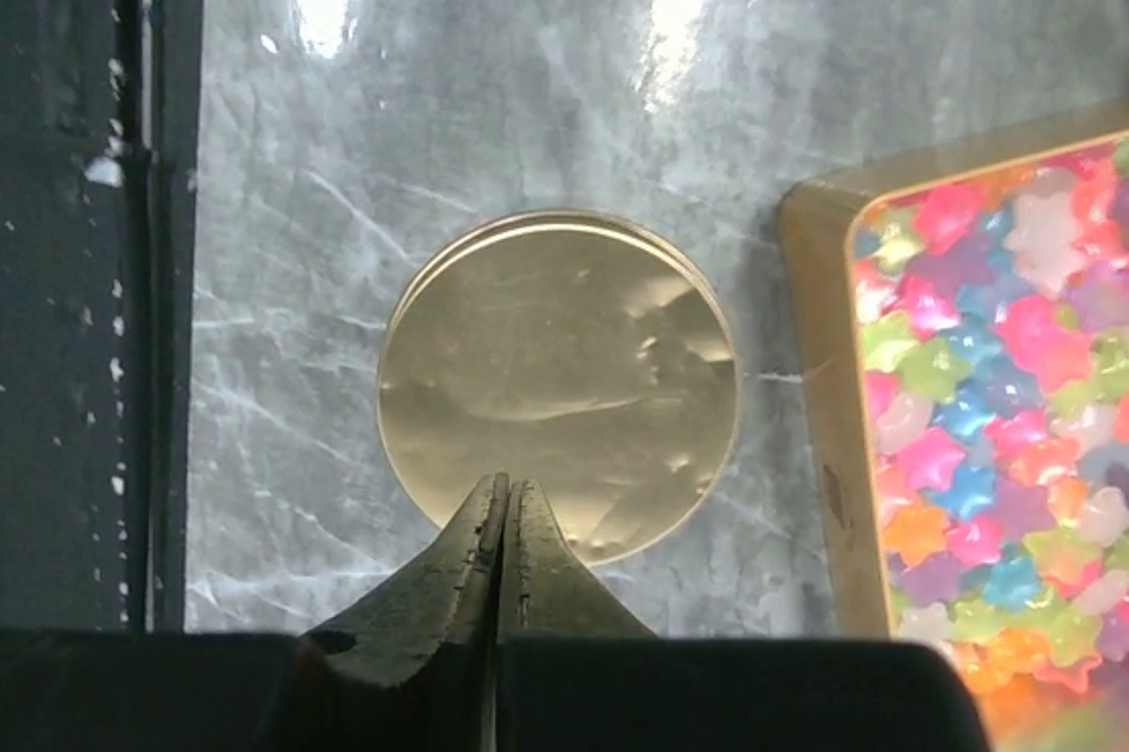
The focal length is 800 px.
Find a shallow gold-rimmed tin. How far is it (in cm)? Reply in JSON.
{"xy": [559, 349], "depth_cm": 17.5}
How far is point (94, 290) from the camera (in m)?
0.23
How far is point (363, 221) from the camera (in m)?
0.23
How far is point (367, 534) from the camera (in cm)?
26.4
